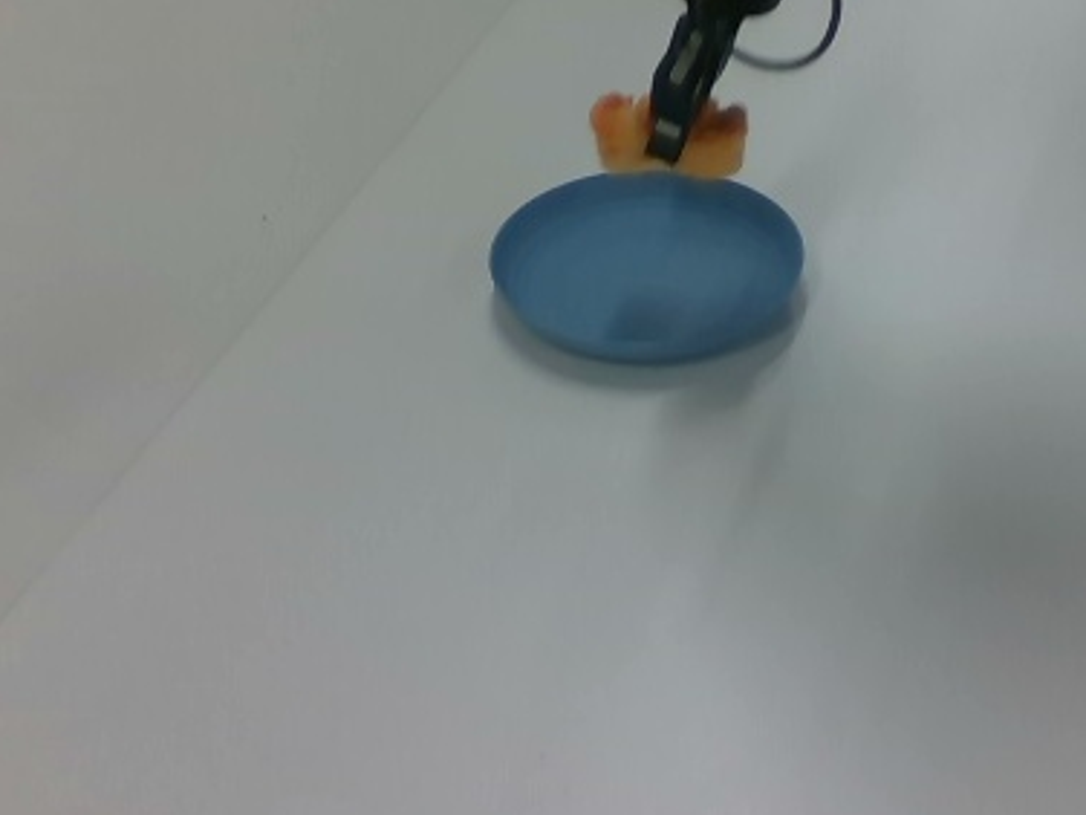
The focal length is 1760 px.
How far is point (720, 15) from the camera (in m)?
1.054
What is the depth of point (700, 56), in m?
1.071
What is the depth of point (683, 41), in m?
1.067
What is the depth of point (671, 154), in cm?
114.6
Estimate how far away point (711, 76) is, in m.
1.098
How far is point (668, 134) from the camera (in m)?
1.134
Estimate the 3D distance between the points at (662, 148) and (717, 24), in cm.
10.9
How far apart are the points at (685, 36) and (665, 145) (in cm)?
9.4
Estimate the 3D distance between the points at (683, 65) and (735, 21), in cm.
6.4
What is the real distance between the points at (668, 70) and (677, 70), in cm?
0.5
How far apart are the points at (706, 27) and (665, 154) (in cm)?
11.0
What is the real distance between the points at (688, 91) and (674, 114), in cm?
4.5
